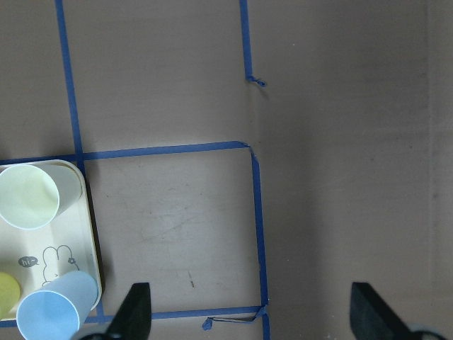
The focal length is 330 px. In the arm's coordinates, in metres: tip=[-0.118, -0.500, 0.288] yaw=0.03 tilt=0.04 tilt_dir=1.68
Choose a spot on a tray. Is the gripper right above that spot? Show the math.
Tray: pixel (46, 253)
Spot straight below the gripper: (239, 197)
Gap right in the image: about -0.278 m
Gap up in the image: about -0.077 m
Image right, in the arm's axes = (cos(yaw), sin(yaw)) = (cos(0.03), sin(0.03)) = (1.000, 0.030)
Image up, in the arm's axes = (-sin(yaw), cos(yaw)) = (-0.030, 1.000)
Move = gap right * image right + gap up * image up = -0.278 * (1.000, 0.030) + (-0.077) * (-0.030, 1.000) = (-0.276, -0.085) m
New position = tip + move = (-0.118, -0.500) + (-0.276, -0.085) = (-0.394, -0.585) m
Distance to move = sqrt((-0.276)^2 + (-0.085)^2) = 0.289 m
Lined up (within 0.02 m)? 0.289 >= 0.02, so no
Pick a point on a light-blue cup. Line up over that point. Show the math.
Light-blue cup: pixel (52, 313)
Spot straight below the gripper: (239, 197)
Gap right in the image: about -0.257 m
Gap up in the image: about -0.150 m
Image right, in the arm's axes = (cos(yaw), sin(yaw)) = (cos(0.03), sin(0.03)) = (1.000, 0.030)
Image up, in the arm's axes = (-sin(yaw), cos(yaw)) = (-0.030, 1.000)
Move = gap right * image right + gap up * image up = -0.257 * (1.000, 0.030) + (-0.150) * (-0.030, 1.000) = (-0.253, -0.158) m
New position = tip + move = (-0.118, -0.500) + (-0.253, -0.158) = (-0.371, -0.658) m
Distance to move = sqrt((-0.253)^2 + (-0.158)^2) = 0.298 m
Lined up before the move (within 0.02 m)? 0.298 >= 0.02, so no
